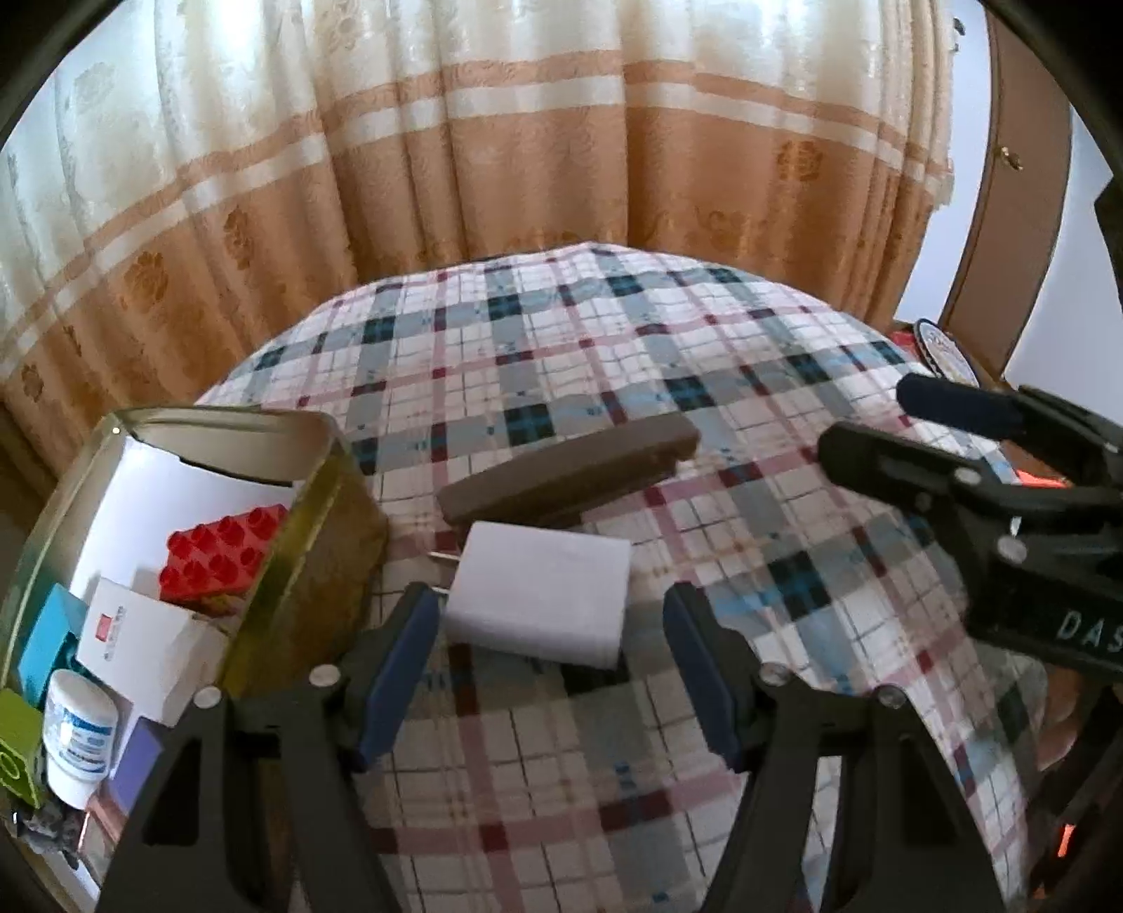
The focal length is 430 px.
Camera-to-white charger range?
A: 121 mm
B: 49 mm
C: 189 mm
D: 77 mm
A
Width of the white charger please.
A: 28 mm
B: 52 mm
B
